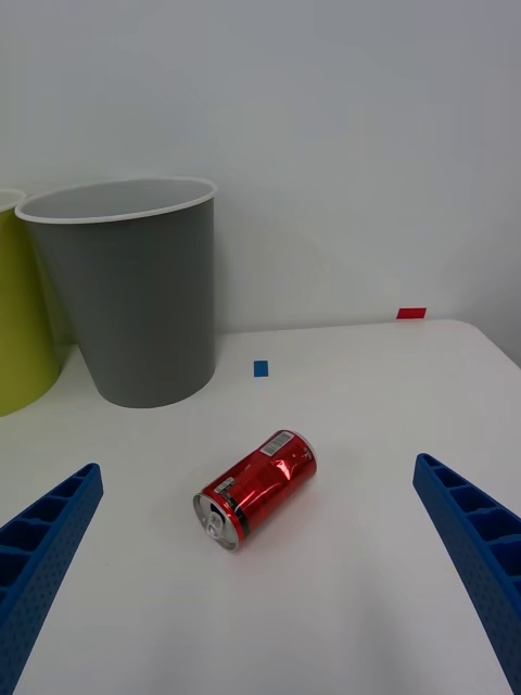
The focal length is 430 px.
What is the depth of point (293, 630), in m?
0.291
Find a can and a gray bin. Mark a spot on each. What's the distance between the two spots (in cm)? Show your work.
Can: pixel (238, 503), depth: about 32.5 cm
Gray bin: pixel (136, 283), depth: about 41.2 cm
Difference across the image: about 20.8 cm
Depth difference = 41.2 - 32.5 = 8.7 cm
Total distance = sqrt(difference across the image^2 + depth difference^2) = sqrt(20.8^2 + 8.7^2) = 22.5 cm
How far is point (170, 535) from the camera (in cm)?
35.8
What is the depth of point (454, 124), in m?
0.522
